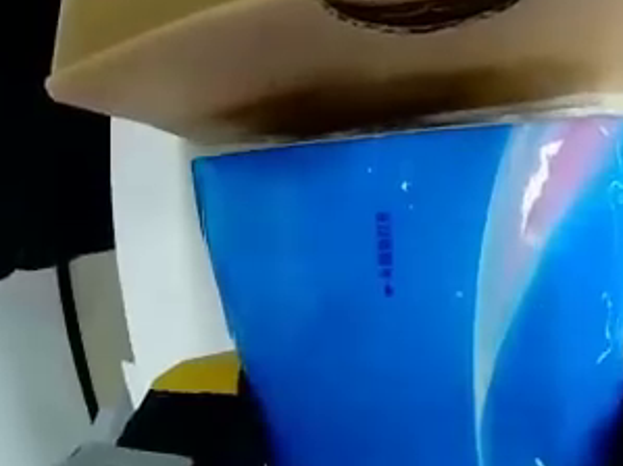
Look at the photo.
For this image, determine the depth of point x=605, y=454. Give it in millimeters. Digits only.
67
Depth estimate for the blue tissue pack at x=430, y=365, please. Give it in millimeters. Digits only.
71
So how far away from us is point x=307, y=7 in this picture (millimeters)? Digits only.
54
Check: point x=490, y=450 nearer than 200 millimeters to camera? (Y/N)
Y
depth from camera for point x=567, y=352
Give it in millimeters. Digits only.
65
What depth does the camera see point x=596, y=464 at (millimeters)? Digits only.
67
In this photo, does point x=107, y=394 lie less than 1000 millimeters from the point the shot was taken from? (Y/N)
N
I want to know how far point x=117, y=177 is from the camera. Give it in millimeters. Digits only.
195
